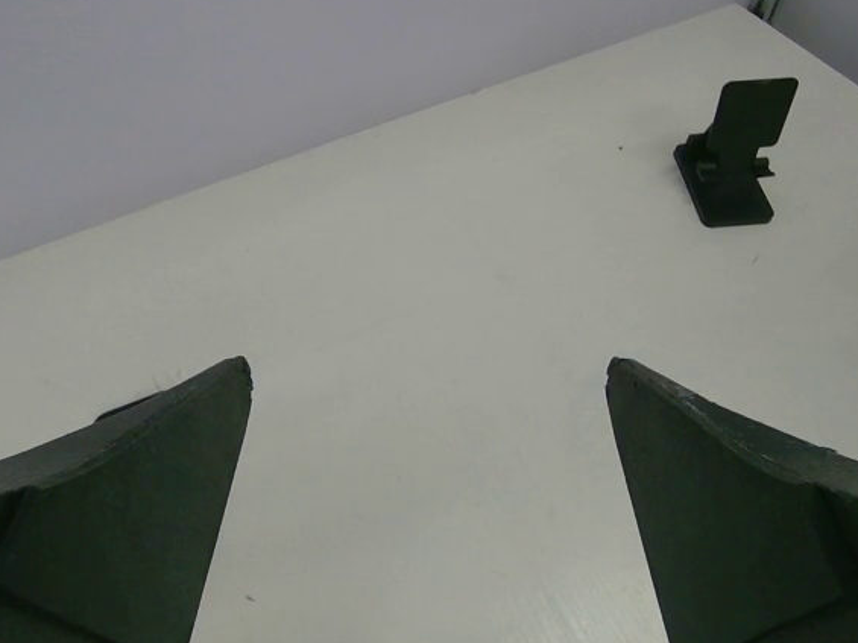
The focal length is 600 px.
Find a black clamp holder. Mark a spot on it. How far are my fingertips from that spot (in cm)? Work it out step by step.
Where the fingertips would meet: at (427, 371), depth ≈ 14.9 cm
Black clamp holder: at (720, 163), depth ≈ 57.5 cm
Forward = object depth - fingertip depth = 57.5 - 14.9 = 42.6 cm
Right of the fingertips ≈ 28.0 cm
Down from the fingertips ≈ -15.3 cm
Straight-line distance = √(forward² + right² + down²) = √(42.6² + 28.0² + (-15.3)²) = 53.2 cm
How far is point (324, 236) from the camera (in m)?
0.61
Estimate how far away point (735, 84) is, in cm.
52.0
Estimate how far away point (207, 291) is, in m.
0.58
